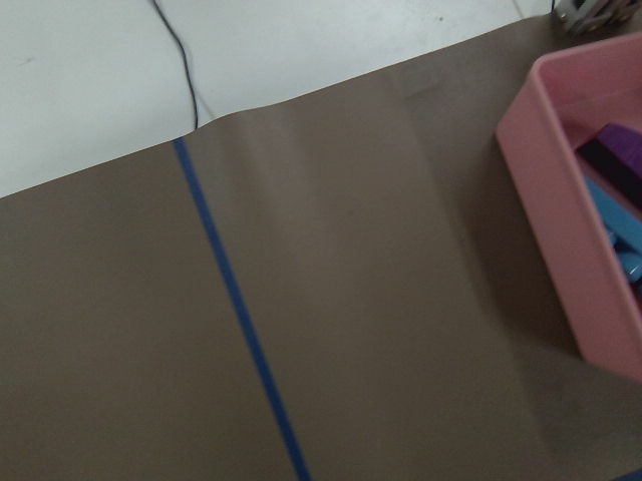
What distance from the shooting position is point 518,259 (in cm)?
39.8

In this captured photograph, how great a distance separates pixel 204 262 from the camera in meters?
0.403

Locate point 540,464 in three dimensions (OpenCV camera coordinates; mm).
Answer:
(177, 180, 377)

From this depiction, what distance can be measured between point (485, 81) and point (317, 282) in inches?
9.24

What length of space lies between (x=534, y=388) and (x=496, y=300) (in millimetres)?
78

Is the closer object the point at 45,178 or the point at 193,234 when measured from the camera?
the point at 193,234

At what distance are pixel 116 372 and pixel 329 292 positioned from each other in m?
0.191

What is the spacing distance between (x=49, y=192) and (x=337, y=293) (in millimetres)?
269

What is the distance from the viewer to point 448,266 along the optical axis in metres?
0.398

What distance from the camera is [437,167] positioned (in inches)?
16.13

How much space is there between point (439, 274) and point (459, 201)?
66mm

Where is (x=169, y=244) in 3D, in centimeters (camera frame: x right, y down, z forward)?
(-13.2, 0.1, 40.5)

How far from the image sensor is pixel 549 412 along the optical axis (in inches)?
15.04

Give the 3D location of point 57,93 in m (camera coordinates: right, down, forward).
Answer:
(-0.304, -0.172, 0.535)

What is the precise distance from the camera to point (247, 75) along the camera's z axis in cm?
53.7

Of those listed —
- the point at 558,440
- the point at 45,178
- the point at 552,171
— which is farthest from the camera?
the point at 45,178

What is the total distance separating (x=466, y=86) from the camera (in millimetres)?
419

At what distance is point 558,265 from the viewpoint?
0.371 meters

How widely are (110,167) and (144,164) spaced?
3.1cm

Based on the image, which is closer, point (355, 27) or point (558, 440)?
point (558, 440)

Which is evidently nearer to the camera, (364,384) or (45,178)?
(364,384)

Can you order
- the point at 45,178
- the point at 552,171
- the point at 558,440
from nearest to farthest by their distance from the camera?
the point at 552,171, the point at 558,440, the point at 45,178

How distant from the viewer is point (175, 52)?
54.2 centimetres
